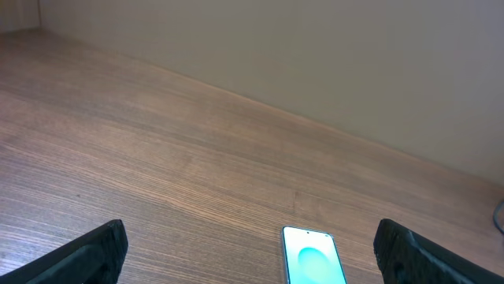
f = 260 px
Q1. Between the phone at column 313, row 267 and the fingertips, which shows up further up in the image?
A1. the fingertips

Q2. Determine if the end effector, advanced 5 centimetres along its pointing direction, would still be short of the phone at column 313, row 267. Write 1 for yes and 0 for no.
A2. 1

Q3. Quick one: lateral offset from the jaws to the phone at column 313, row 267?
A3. 2.7 inches to the right

